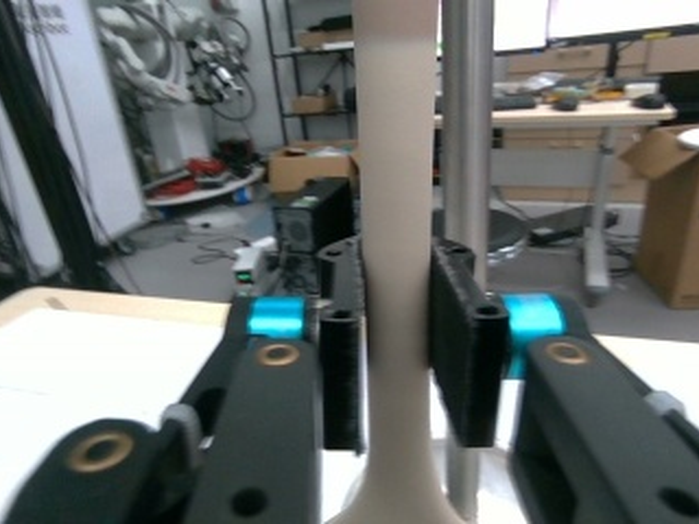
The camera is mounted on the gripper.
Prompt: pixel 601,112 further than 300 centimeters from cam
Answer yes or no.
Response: No

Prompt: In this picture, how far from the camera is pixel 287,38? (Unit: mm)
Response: 2979

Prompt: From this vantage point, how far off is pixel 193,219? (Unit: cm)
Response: 267.0

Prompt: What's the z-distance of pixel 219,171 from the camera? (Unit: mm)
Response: 2843

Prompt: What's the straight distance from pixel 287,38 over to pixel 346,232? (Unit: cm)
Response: 174.7

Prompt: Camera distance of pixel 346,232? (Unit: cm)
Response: 187.4

